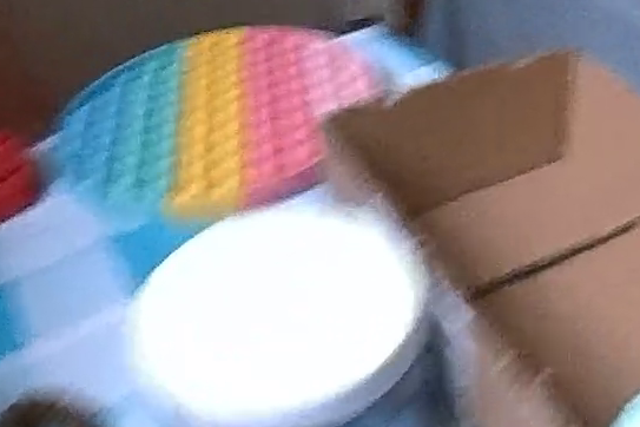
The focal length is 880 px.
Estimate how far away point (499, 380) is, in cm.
27.1
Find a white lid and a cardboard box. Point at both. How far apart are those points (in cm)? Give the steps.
White lid: at (282, 319), depth ~ 28.5 cm
Cardboard box: at (602, 260), depth ~ 38.5 cm
Offset across the image ~ 13.8 cm
Depth offset = 38.5 - 28.5 = 10.0 cm
Straight-line distance = sqrt(offset across the image**2 + depth offset**2) = sqrt(13.8**2 + 10.0**2) = 17.0 cm
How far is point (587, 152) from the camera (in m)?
0.415
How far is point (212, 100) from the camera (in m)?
0.515
